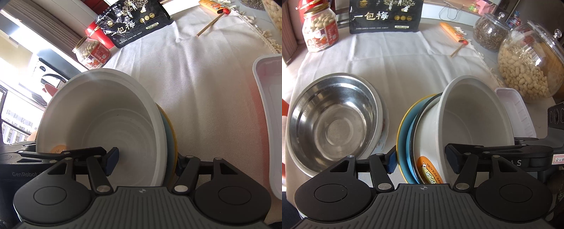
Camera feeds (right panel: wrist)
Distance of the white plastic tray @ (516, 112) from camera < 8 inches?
No
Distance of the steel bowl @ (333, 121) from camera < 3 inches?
No
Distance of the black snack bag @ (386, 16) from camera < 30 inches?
Yes
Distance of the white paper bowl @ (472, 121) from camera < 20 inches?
Yes
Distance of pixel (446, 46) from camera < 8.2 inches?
No
